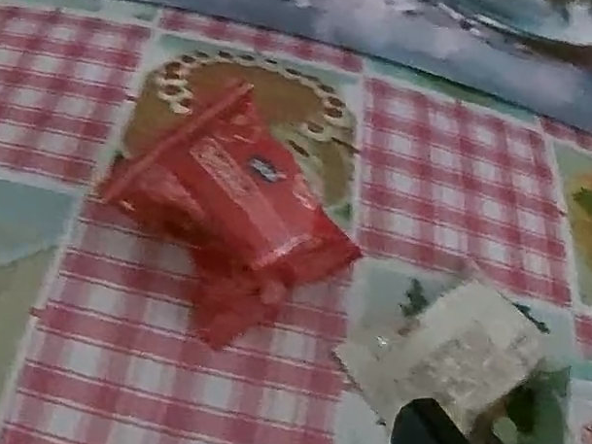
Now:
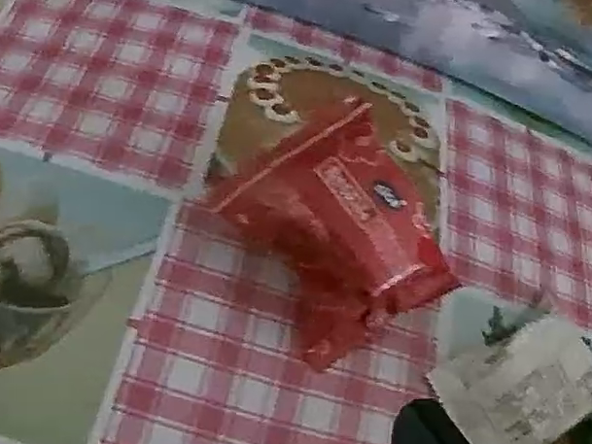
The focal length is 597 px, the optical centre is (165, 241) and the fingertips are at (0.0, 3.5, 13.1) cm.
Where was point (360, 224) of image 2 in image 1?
[236, 200]
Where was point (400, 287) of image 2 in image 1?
[291, 260]
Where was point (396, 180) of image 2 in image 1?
[273, 154]
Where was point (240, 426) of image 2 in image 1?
[138, 406]
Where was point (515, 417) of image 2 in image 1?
[432, 388]
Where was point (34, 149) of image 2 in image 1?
out of view
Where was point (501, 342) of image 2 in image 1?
[416, 312]
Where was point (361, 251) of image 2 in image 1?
[238, 226]
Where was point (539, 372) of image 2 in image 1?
[457, 341]
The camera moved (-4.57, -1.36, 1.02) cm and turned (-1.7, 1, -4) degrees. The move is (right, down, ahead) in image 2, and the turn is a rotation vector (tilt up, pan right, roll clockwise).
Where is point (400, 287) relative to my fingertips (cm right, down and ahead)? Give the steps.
In image 1: (291, 260)
Lens distortion: too large to triangulate
Depth by eye: about 20.7 cm
Right of the camera: about 8.6 cm
Down from the camera: about 1.7 cm
From the fingertips = (right, down, depth) - fingertips = (8.6, 1.7, 20.7) - (0.0, 3.5, 13.1) = (8.6, -1.8, 7.6) cm
Between the fingers? no
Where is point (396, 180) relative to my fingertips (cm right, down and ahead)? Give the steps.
In image 1: (273, 154)
Lens distortion: too large to triangulate
Depth by eye: about 20.6 cm
Right of the camera: about 8.4 cm
Down from the camera: about -2.2 cm
From the fingertips = (right, down, depth) - fingertips = (8.4, -2.2, 20.6) - (0.0, 3.5, 13.1) = (8.4, -5.7, 7.5) cm
Between the fingers? no
